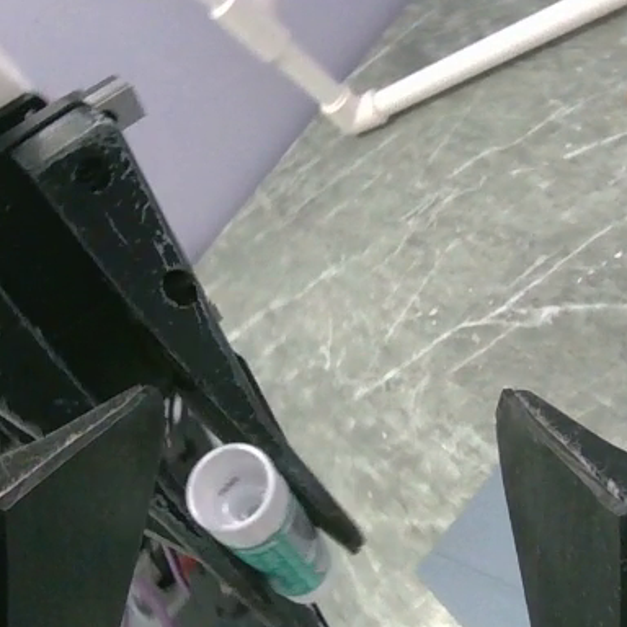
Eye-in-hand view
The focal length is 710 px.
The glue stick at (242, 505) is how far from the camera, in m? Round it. About 0.16 m.
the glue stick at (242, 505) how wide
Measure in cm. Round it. About 2 cm.
